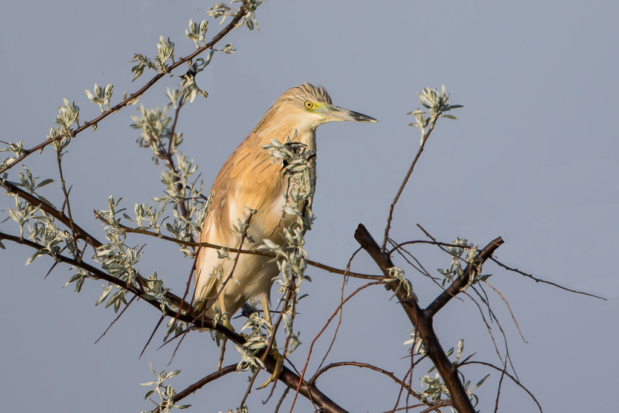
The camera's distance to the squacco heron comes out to 39.3 in.
